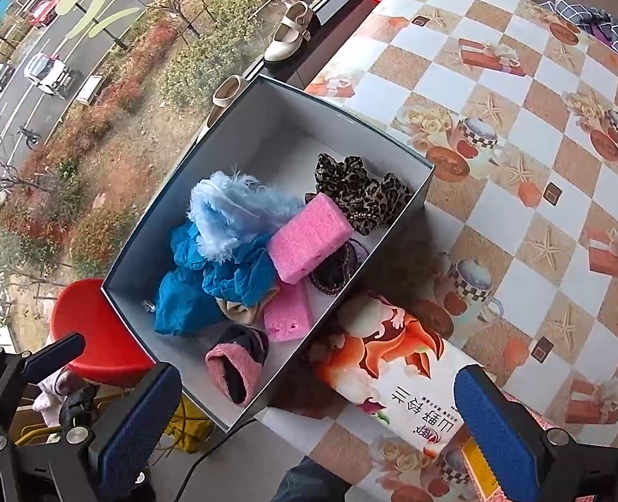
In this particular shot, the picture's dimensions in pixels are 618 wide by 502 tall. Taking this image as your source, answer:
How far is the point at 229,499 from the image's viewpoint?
32.74 inches

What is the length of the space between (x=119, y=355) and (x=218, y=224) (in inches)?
16.54

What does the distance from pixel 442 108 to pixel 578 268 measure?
0.809 ft

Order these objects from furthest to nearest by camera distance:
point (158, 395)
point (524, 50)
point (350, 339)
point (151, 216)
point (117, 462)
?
point (524, 50)
point (151, 216)
point (350, 339)
point (158, 395)
point (117, 462)

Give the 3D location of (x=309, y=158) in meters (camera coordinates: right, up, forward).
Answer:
(0.001, 0.108, 0.375)

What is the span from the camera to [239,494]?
827mm

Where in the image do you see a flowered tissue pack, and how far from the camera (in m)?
(397, 374), 0.248 m

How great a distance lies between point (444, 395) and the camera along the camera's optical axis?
23.6 cm

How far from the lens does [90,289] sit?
600mm

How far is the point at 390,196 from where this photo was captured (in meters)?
0.31

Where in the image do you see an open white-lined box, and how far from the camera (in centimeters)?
(411, 204), 25.4 centimeters

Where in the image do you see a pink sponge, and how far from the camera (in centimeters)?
[309,239], 26.3 centimeters

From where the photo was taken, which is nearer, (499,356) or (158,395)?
(158,395)

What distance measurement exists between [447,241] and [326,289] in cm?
14.1

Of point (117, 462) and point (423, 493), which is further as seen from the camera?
point (423, 493)

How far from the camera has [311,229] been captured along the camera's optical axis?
26.3 cm

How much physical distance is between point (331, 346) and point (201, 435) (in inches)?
32.60

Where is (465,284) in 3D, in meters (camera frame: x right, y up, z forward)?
(0.159, -0.032, 0.309)

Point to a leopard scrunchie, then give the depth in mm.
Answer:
(360, 188), 332 mm

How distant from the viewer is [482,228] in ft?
1.03

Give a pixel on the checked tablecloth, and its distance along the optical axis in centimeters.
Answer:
(553, 120), 31.0 centimeters

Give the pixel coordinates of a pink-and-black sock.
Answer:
(237, 368)

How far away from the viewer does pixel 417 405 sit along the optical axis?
0.782 ft
